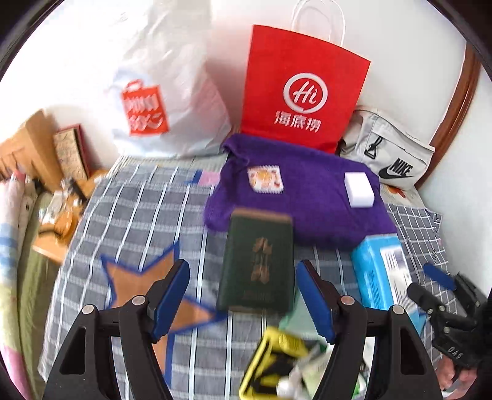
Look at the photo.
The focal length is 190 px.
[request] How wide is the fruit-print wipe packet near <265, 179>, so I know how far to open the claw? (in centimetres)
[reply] 6.4 centimeters.
